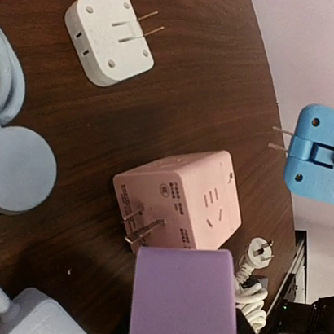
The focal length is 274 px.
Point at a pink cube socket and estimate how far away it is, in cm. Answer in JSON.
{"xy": [185, 200], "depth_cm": 14.7}
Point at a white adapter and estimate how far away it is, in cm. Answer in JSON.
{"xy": [109, 36], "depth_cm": 15.9}
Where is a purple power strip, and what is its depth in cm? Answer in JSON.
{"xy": [185, 294], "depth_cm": 7.6}
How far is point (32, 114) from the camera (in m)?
0.135
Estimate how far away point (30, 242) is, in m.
0.133
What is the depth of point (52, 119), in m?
0.146
